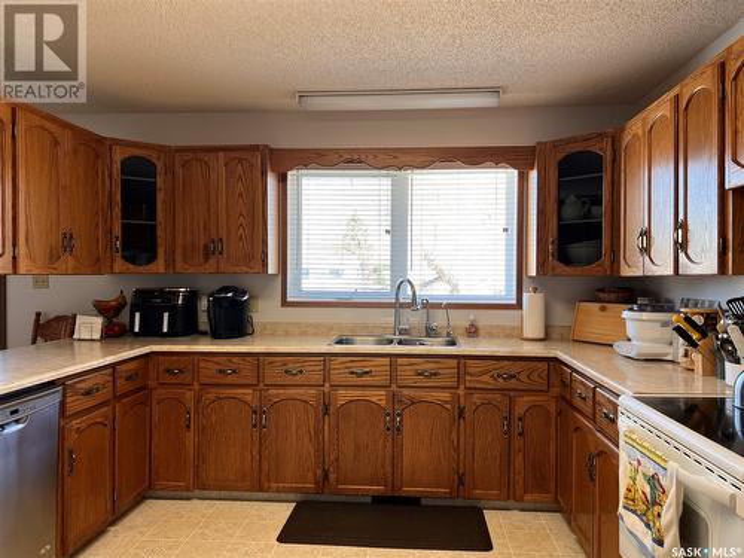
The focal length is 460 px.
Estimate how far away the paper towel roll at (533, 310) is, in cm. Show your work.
Edges: (533, 286), (533, 340)
True size ≈ 34.7 cm
Apparent size = 340 - 286 = 54 px
Distance = focal length * true size / apparent size = 460 * 34.7 / 54 = 295.6 cm
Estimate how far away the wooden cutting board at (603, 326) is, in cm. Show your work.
Edges: (571, 327), (625, 326)
True size ≈ 33.5 cm
Apparent size = sqrt((625 - 571)^2 + (327 - 326)^2) = 54 px
Distance = focal length * true size / apparent size = 460 * 33.5 / 54 = 285.4 cm
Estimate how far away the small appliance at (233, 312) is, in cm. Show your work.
Edges: (230, 285), (230, 339)
True size ≈ 34.5 cm
Apparent size = 339 - 285 = 54 px
Distance = focal length * true size / apparent size = 460 * 34.5 / 54 = 293.9 cm
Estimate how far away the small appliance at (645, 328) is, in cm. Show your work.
Edges: (613, 343), (677, 342)
True size ≈ 31.5 cm
Apparent size = sqrt((677 - 613)^2 + (343 - 342)^2) = 64 px
Distance = focal length * true size / apparent size = 460 * 31.5 / 64 = 226.4 cm
